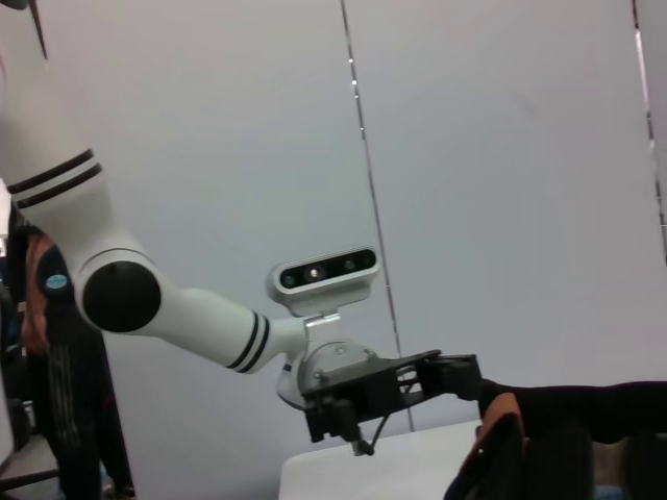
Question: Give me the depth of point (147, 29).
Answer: approximately 841 mm

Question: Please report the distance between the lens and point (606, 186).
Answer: approximately 882 mm

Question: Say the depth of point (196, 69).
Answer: approximately 848 mm

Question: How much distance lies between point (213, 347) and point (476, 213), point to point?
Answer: approximately 475 mm

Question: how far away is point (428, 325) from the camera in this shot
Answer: approximately 891 mm

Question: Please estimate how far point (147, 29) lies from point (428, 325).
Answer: approximately 552 mm

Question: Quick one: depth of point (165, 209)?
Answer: approximately 862 mm

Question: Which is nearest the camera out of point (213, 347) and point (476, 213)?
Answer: point (213, 347)

